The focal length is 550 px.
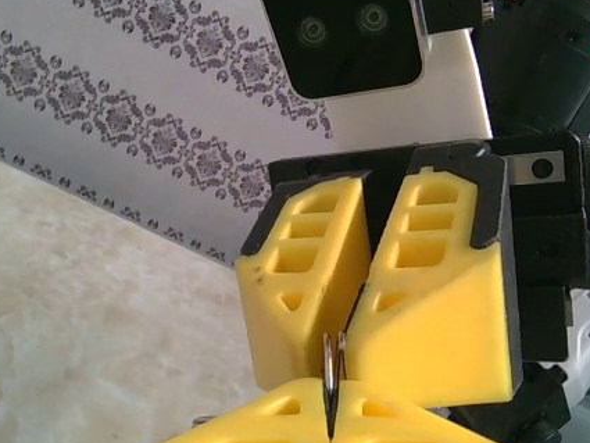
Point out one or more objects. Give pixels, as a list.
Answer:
- keyring (329, 357)

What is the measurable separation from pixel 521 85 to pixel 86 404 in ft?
1.085

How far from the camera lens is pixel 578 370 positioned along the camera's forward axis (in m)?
0.378

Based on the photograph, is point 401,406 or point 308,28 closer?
point 401,406

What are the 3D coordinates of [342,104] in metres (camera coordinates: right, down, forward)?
(0.015, -0.037, 0.174)

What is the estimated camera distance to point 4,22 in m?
0.635

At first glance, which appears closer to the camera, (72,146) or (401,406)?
(401,406)

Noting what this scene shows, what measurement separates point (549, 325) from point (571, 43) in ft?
0.371

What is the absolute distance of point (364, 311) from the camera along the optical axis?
0.105 metres

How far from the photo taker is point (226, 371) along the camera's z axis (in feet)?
1.545

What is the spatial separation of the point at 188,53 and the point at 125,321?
329 mm

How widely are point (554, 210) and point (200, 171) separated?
0.565 metres

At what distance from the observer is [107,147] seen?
0.682m

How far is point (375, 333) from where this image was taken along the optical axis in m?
0.100

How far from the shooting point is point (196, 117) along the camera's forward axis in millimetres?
664

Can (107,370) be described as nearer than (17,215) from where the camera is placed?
Yes

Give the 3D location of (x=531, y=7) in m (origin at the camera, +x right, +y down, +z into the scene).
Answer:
(0.092, -0.083, 0.205)

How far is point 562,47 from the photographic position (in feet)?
0.667
